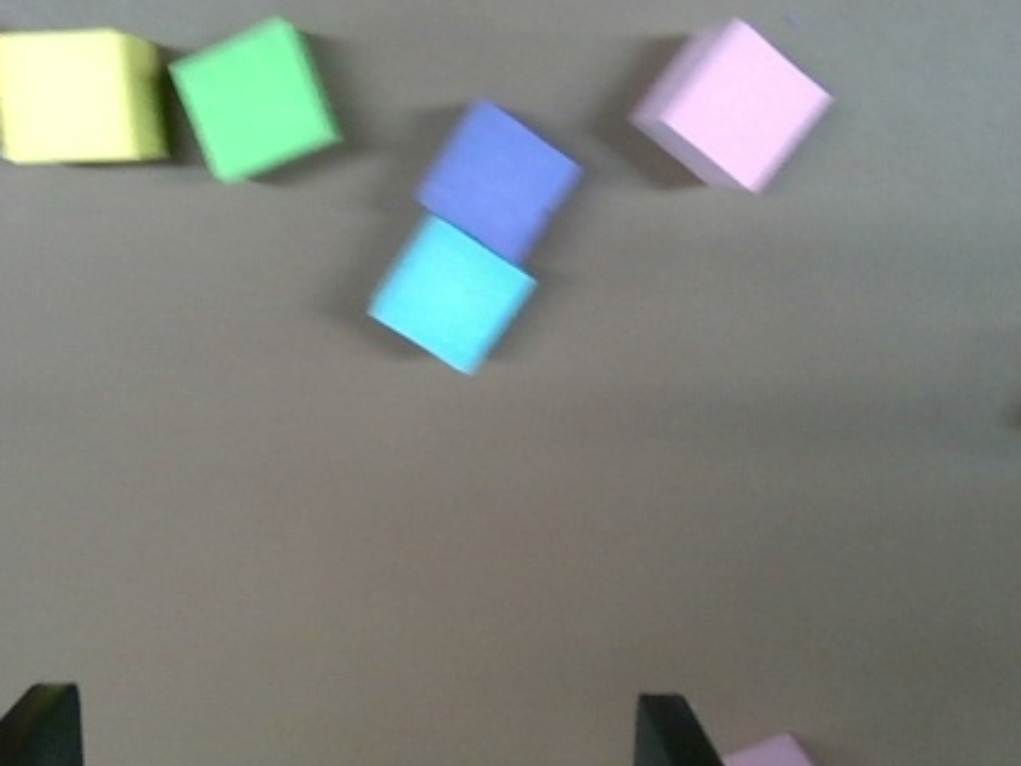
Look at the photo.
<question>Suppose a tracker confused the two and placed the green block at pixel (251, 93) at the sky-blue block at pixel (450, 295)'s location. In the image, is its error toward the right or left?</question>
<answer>right</answer>
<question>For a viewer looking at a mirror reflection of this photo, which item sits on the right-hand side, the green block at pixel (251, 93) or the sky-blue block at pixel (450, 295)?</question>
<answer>the green block</answer>
